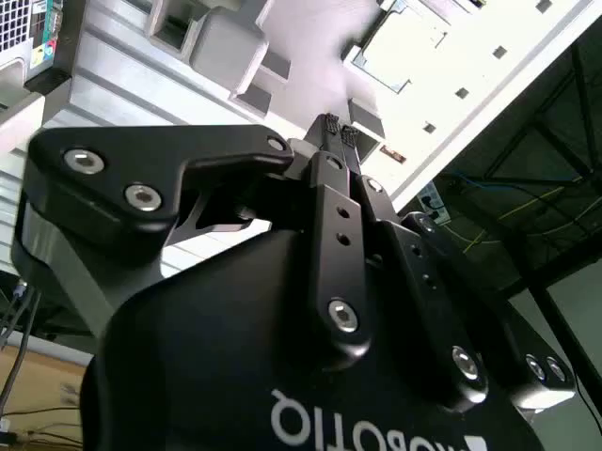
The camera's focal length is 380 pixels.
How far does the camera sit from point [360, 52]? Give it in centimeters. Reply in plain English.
From where the picture was taken, point [360, 52] is about 28.6 cm away.
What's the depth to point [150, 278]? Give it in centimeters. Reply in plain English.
Point [150, 278] appears at a camera distance of 7.7 cm.
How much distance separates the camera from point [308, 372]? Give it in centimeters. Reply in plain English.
From the lens, point [308, 372] is about 6.8 cm away.
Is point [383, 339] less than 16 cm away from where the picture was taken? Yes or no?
Yes.
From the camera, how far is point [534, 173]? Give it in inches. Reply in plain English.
Looking through the camera, point [534, 173] is about 52.2 in away.
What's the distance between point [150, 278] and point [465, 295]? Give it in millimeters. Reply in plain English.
The real-world distance between point [150, 278] and point [465, 295] is approximately 86 mm.
